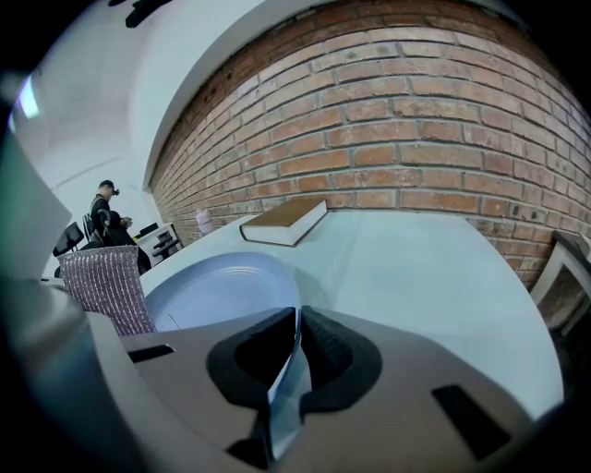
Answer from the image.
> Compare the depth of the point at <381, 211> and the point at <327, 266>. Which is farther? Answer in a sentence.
Of the two, the point at <381, 211> and the point at <327, 266>, the farther is the point at <381, 211>.
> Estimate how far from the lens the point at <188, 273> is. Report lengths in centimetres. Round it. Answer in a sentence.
The distance between the lens and the point at <188, 273> is 19 cm.
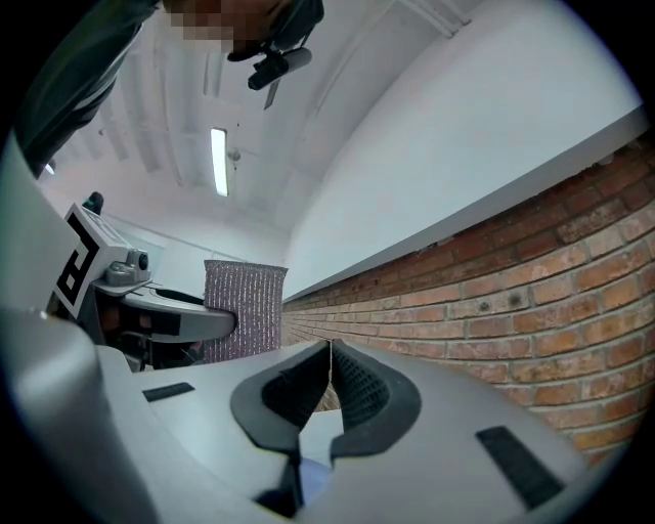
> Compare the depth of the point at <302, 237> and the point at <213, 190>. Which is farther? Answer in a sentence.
Of the two, the point at <302, 237> and the point at <213, 190>, the farther is the point at <213, 190>.
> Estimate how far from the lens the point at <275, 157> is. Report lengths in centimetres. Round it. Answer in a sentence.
The distance between the lens and the point at <275, 157> is 189 cm.
